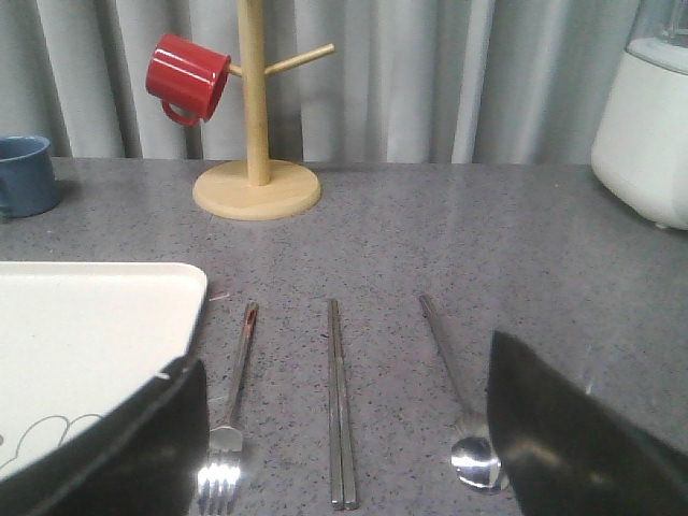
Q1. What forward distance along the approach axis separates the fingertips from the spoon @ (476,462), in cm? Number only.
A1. 15.8

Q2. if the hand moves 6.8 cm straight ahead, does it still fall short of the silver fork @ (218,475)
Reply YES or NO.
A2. YES.

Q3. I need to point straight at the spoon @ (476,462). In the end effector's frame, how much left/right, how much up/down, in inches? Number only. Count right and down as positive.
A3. (+3.1, +6.5)

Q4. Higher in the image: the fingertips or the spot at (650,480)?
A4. The fingertips.

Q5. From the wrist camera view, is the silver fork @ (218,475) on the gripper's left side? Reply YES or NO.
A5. YES.

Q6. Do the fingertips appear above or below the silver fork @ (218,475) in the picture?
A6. Above.

